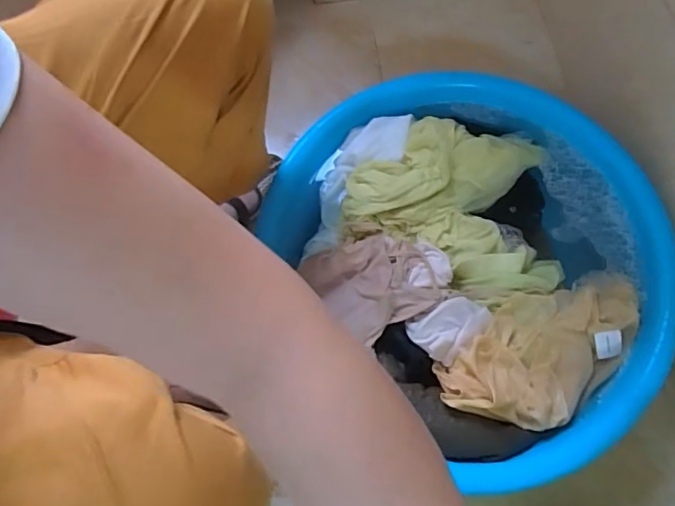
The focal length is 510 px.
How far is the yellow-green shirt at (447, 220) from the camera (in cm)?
64.7
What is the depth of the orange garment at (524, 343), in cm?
57.1
